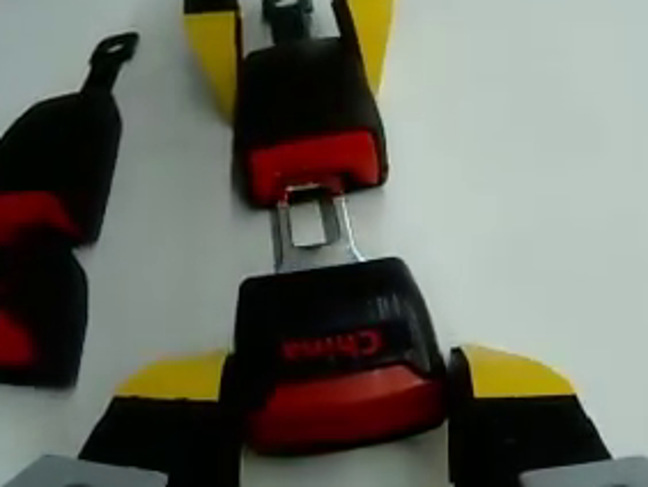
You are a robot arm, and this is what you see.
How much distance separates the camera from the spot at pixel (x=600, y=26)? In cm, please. around 22.5 cm
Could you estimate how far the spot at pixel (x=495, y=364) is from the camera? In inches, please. around 4.0 in
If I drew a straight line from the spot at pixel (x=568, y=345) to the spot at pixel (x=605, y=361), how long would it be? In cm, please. around 1.3 cm
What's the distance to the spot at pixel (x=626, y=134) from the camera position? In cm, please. around 17.5 cm
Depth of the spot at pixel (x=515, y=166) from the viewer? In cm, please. around 17.1 cm
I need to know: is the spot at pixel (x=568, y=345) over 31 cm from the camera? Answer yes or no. no
